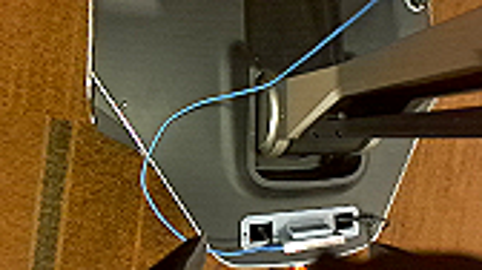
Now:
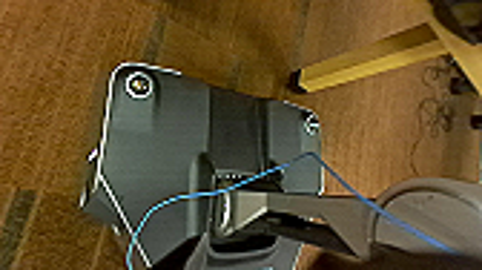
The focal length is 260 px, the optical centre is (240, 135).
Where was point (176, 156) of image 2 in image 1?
[197, 48]
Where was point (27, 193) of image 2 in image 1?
[62, 123]
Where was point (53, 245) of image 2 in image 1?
[98, 177]
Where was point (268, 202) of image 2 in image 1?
[340, 81]
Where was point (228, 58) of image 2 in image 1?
out of view
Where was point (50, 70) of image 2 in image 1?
out of view
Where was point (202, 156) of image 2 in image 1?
[236, 48]
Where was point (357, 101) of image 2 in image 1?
out of view
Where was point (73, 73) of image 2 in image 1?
out of view
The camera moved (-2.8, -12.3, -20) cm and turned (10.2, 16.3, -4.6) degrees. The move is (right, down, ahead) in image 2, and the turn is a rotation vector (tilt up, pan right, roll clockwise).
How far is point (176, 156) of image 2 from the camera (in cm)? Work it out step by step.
Match in image 1: (197, 48)
Lens distortion: small
Without the rotation = (197, 48) rotated by (-10.2, -16.3, 4.6) degrees = (125, 86)
Shift in y = 86 − 156 = -70 px
Pixels from centre = 86 − 135 = -49 px
Depth = (focal length × move down − pixels from centre × move ahead) ÷ shift = (260 × (-12.3) − (-49) × (-20)) ÷ (-70) = (-3198 − 980) ÷ (-70) = -4178 ÷ (-70) = 59.7 cm
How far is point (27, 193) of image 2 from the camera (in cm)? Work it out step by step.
Match in image 1: (62, 123)
Lens distortion: small
Without the rotation = (62, 123) rotated by (-10.2, -16.3, 4.6) degrees = (-78, 151)
Shift in x = -78 − 27 = -105 px
Pixels from centre = -78 − 240 = -318 px
Depth = (focal length × move right − pixels from centre × move ahead) ÷ shift = (260 × (-2.8) − (-318) × (-20)) ÷ (-105) = (-728 − 6360) ÷ (-105) = -7088 ÷ (-105) = 67.5 cm
